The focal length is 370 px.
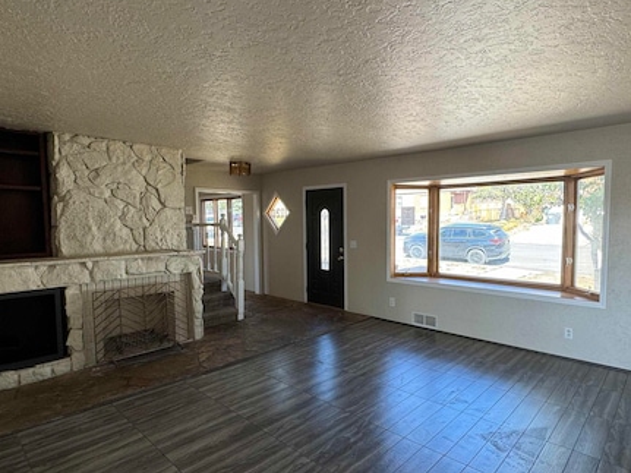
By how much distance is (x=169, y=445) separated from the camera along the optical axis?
105 inches

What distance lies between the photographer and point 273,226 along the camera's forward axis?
24.8 feet

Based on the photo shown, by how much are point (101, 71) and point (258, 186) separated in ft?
17.3

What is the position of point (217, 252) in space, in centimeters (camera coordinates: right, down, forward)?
(-169, 29, 670)

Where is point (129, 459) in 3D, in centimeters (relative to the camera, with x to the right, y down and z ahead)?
(-122, 147, 253)

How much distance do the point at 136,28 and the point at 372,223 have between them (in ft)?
14.4

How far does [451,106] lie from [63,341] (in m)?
4.44

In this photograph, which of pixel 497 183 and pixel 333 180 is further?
pixel 333 180

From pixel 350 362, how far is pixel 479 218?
2727 mm

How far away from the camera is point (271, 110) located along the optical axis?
314 cm

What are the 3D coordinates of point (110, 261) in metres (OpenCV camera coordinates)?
(-2.23, 0.28, 4.28)

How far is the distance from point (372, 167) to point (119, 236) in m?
3.57

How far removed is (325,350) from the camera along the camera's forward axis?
4483 millimetres

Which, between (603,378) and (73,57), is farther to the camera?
(603,378)

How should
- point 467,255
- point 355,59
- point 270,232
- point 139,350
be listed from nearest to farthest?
point 355,59, point 139,350, point 467,255, point 270,232

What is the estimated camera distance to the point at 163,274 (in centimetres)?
472

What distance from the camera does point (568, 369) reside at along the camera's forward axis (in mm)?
3657

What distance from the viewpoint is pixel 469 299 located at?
472cm

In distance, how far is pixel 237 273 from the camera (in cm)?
595

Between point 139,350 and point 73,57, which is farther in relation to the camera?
point 139,350

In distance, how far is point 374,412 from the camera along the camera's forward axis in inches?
119

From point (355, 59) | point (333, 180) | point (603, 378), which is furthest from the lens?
point (333, 180)

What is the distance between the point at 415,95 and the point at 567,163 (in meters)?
2.23
